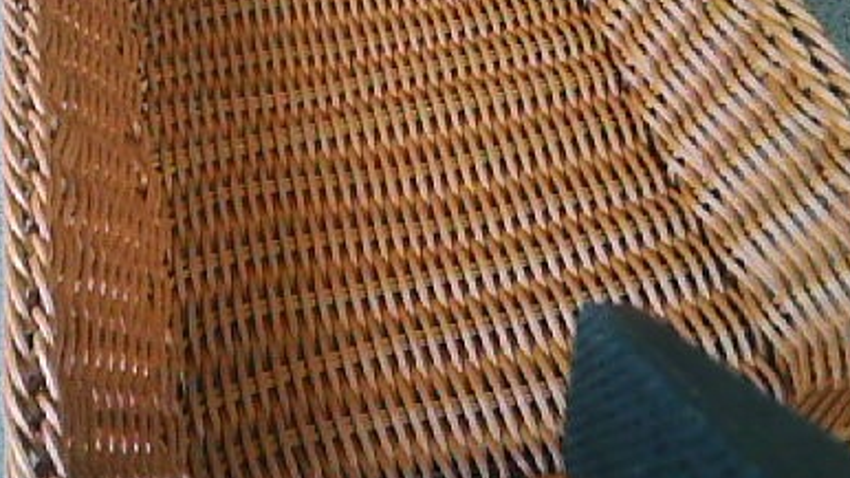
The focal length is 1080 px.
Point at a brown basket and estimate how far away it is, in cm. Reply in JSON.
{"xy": [408, 51], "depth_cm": 39.3}
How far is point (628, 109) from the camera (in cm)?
36.6
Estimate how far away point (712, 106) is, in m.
0.336
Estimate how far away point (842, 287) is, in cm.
29.1
